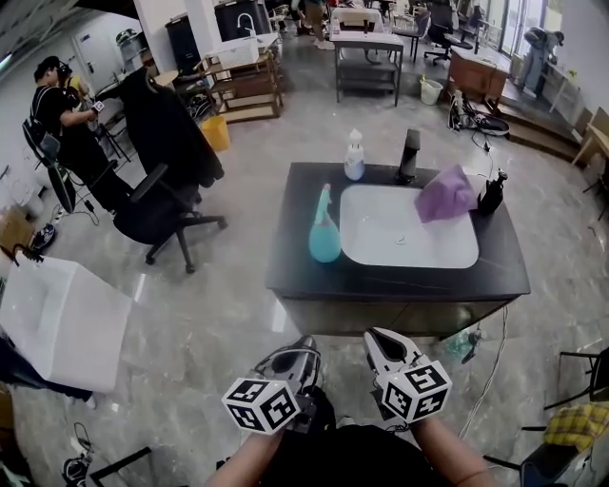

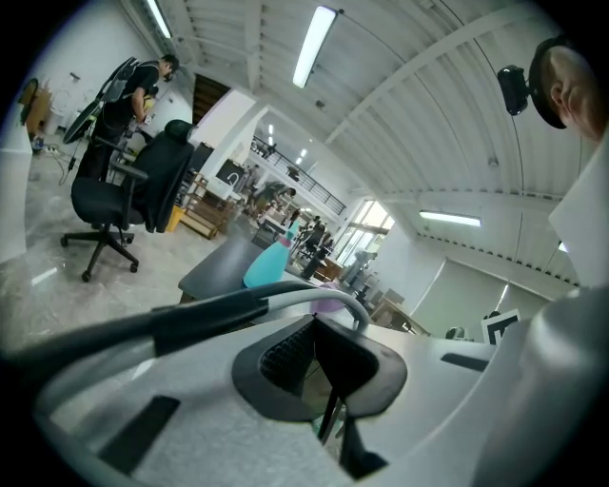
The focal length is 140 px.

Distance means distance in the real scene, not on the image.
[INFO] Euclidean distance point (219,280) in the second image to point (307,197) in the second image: 14 feet.
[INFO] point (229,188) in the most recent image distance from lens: 6 feet.
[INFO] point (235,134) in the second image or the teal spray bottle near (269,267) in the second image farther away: Point (235,134) in the second image.
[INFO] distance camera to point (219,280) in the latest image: 1 foot.
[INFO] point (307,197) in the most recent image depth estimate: 14 feet.
